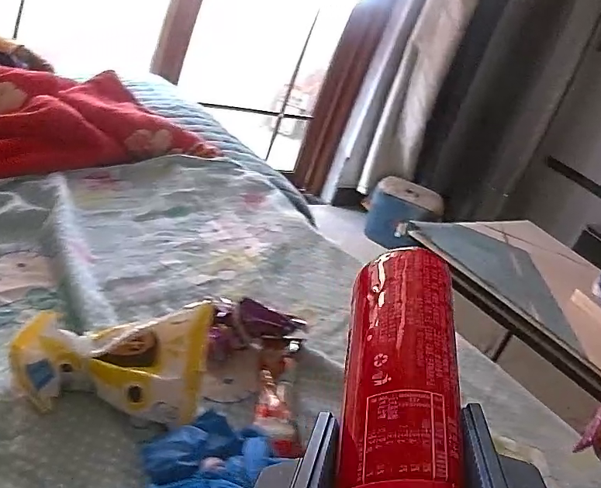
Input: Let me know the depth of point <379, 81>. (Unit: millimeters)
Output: Maybe 2025 millimeters.
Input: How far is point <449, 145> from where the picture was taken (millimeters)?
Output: Roughly 2272 millimeters from the viewpoint.
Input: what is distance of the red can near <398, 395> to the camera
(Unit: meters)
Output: 0.105 meters, roughly.
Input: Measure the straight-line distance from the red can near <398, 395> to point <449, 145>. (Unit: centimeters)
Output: They're about 234.0 centimeters apart.
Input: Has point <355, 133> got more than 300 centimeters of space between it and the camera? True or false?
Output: False.
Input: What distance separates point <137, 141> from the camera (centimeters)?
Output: Maybe 52.2 centimeters.
